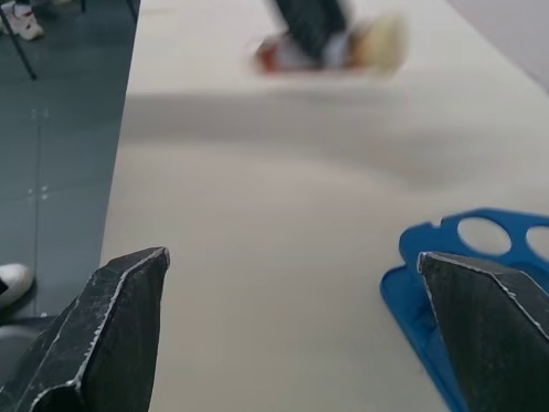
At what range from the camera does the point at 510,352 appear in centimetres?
7.0

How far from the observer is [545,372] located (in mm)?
63

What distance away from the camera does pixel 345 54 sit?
27.7 centimetres

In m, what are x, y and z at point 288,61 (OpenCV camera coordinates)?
(0.010, -0.100, 0.303)

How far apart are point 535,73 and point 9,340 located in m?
0.553

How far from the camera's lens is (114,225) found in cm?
28.2

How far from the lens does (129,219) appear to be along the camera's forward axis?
286 mm

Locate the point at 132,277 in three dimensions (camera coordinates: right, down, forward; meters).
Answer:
(-0.025, 0.013, 0.075)

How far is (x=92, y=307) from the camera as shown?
0.066 meters

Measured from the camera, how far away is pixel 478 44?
0.474 meters

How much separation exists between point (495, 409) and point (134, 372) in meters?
0.062

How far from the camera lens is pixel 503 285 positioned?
74 millimetres

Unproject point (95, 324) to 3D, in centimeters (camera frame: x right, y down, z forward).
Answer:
(-2.6, 1.7, 6.3)

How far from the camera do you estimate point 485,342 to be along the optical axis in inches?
3.01

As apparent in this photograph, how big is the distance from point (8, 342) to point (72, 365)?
0.382 m

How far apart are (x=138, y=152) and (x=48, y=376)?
29.2 centimetres

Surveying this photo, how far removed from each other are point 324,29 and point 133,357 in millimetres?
253

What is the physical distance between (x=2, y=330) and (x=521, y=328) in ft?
1.367
